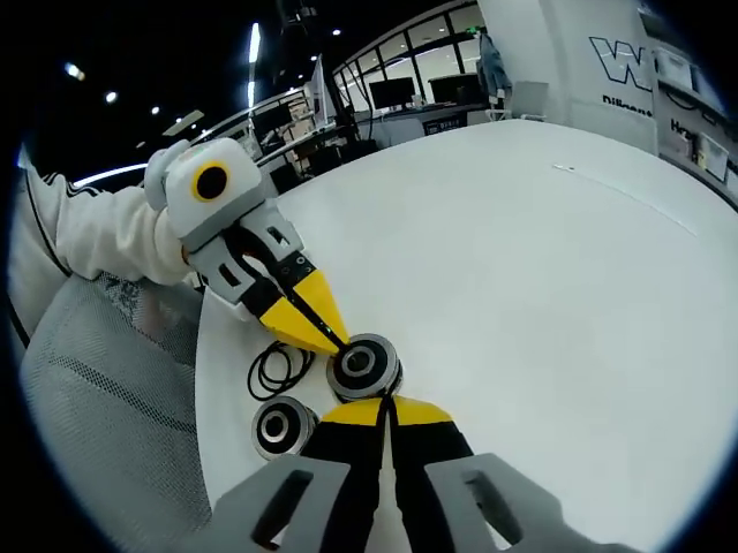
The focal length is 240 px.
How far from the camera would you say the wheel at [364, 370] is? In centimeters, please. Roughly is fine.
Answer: Estimated at 12 cm.
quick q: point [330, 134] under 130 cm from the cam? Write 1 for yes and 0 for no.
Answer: 1
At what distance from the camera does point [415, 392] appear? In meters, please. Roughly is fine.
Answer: Approximately 0.12 m.
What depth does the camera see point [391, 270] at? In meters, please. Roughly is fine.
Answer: I'd estimate 0.21 m.
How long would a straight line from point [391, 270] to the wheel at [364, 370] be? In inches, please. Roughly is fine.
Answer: Around 4 in.
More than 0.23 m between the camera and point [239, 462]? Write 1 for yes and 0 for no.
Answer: 0
